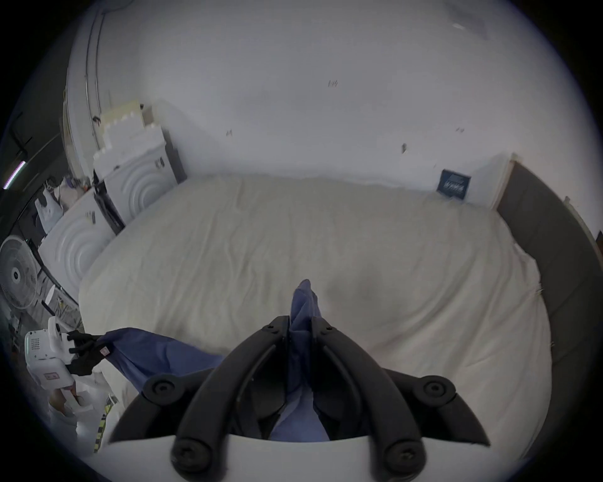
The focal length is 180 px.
Distance, the surface at <276, 88> to the surface at <327, 157> (inches)? Number only. 17.7
Give me the range from the camera to the surface at <314, 203>. Measure in inches. Number only. 25.4
In terms of distance to the camera, which is greater: the surface at <357, 93> or the surface at <242, 156>? surface at <242, 156>
Estimate the camera's range to the surface at <335, 305>. Measure in inches. Number only. 13.9
I'm trying to figure out if the surface at <276, 88> or the surface at <242, 121> is closer to the camera. Which? surface at <276, 88>
what is distance of the surface at <327, 157> to the camera
Measure in inches. Number only. 33.0
How far off is the surface at <314, 203> from the surface at <357, 93> (inches)? Number only. 21.7
